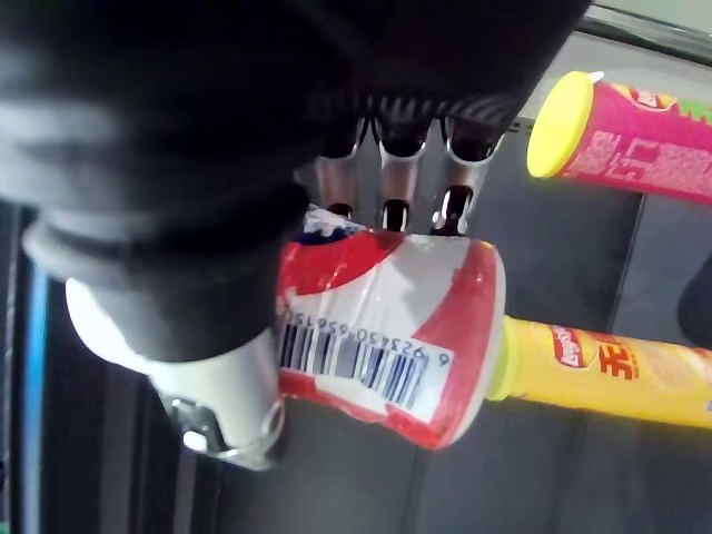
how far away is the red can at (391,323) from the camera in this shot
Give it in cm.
Approx. 9.2 centimeters.
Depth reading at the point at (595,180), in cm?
Approx. 22.5 centimeters.
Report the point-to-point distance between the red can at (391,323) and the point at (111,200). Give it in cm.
Approx. 6.8 centimeters.
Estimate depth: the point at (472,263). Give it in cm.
Approx. 9.4 centimeters.
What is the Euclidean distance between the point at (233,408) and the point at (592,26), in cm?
Approx. 53.0 centimeters.
